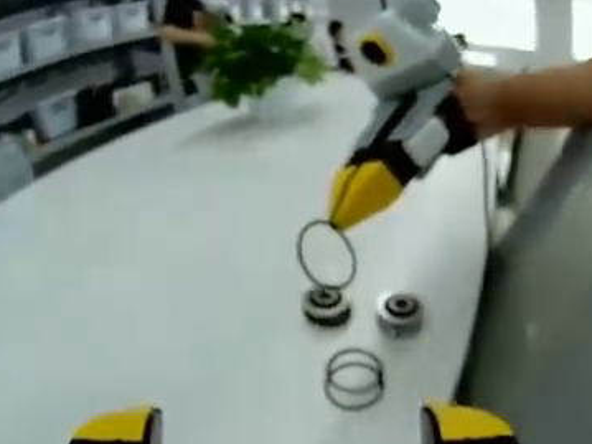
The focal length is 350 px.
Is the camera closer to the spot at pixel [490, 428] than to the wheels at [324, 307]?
yep
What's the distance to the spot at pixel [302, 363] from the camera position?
~268 millimetres
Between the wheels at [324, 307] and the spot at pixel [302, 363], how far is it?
~53 millimetres
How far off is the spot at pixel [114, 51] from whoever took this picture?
~2281 millimetres
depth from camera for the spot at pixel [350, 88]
~1350 millimetres
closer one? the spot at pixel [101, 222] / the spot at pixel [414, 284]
the spot at pixel [414, 284]
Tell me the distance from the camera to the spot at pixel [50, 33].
~1499 millimetres
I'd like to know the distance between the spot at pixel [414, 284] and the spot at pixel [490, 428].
~264 millimetres
